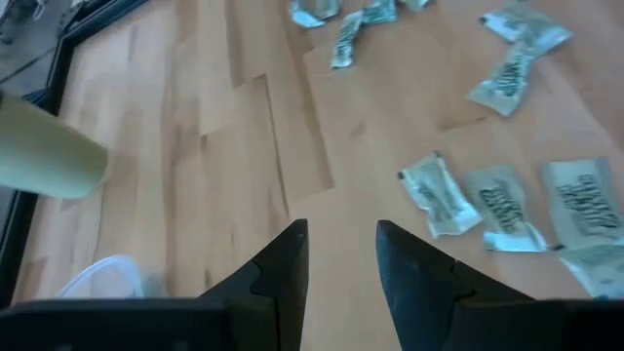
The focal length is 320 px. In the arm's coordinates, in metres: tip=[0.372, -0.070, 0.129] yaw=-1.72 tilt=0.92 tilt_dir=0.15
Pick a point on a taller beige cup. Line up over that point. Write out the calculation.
Taller beige cup: pixel (53, 161)
Going straight down, the gripper lands at: (397, 291)
Error right in the image ≈ -0.334 m
Error up in the image ≈ 0.142 m
Image right, in the arm's axes = (cos(yaw), sin(yaw)) = (cos(-1.72), sin(-1.72)) = (-0.149, -0.989)
Image up, in the arm's axes = (-sin(yaw), cos(yaw)) = (0.989, -0.149)
Move = error right × image right + error up × image up = -0.334 × (-0.149, -0.989) + 0.142 × (0.989, -0.149) = (0.190, 0.309) m
New position = tip + move = (0.372, -0.070) + (0.190, 0.309) = (0.562, 0.239) m
Length of the move = √(0.190² + 0.309²) = 0.363 m
Lined up already (within 0.02 m)? 0.363 ≥ 0.02, so no
